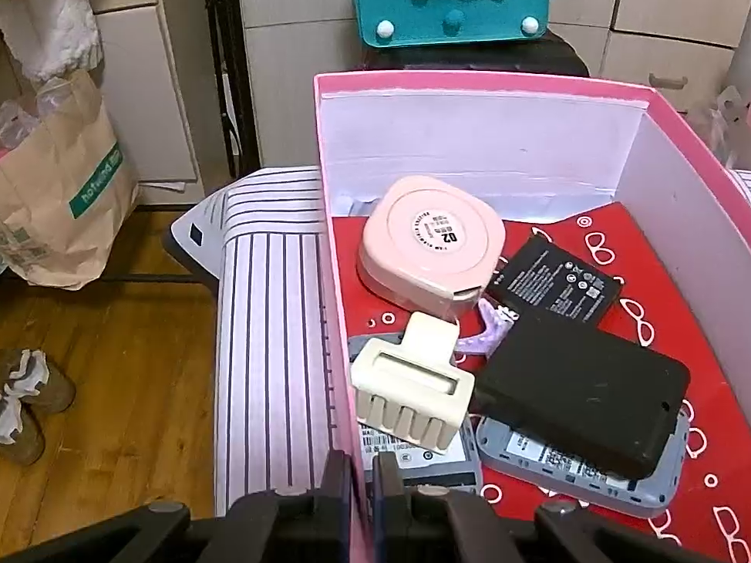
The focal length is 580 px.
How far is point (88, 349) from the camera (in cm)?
112.4
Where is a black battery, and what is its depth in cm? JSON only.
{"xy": [557, 279], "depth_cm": 31.3}
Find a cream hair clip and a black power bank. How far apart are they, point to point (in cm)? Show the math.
Cream hair clip: pixel (411, 387), depth ≈ 23.6 cm
Black power bank: pixel (580, 395), depth ≈ 23.8 cm
Offset across the image ≈ 7.6 cm
Depth offset = 23.8 - 23.6 = 0.2 cm
Straight-line distance = √(offset across the image² + depth offset²) = √(7.6² + 0.2²) = 7.6 cm
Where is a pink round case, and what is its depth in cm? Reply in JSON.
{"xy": [430, 237], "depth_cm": 30.1}
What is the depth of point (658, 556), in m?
0.07
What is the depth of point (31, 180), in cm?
83.3
